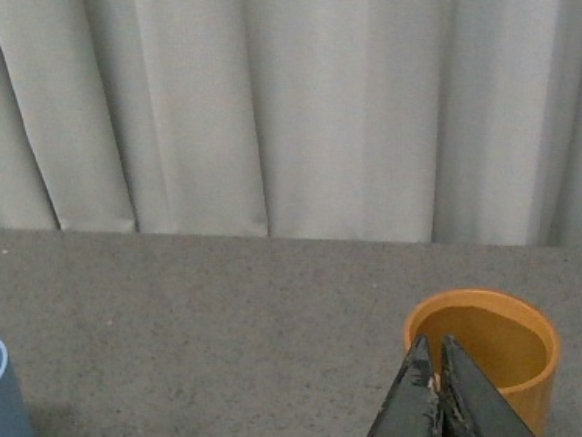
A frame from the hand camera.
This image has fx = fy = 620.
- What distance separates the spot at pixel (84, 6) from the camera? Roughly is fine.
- 59 cm
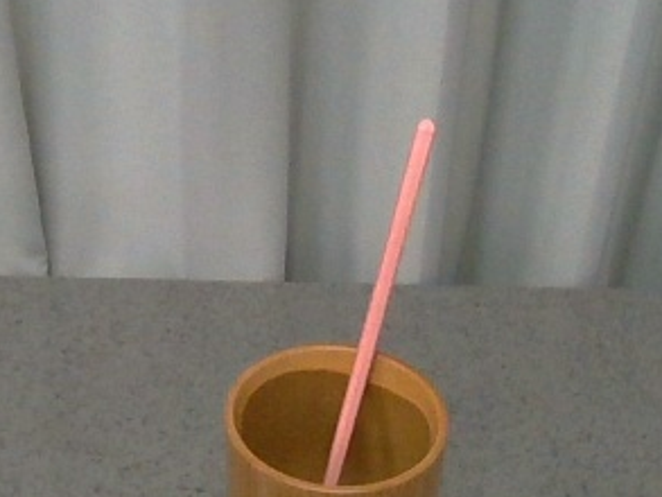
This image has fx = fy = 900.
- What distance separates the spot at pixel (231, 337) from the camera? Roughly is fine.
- 58 cm
